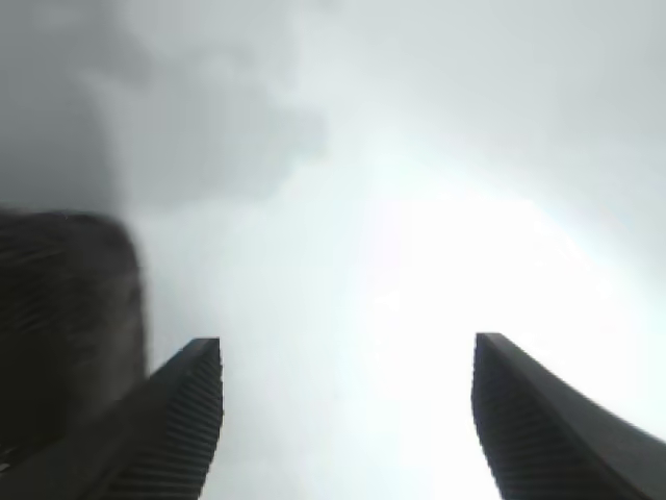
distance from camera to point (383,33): 26.3 cm.
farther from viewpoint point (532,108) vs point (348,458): Point (348,458).
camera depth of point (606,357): 28.6 cm.
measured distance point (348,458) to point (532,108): 21.4 cm.
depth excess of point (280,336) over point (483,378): 18.6 cm.
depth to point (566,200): 27.3 cm.
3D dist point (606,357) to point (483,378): 21.1 cm.
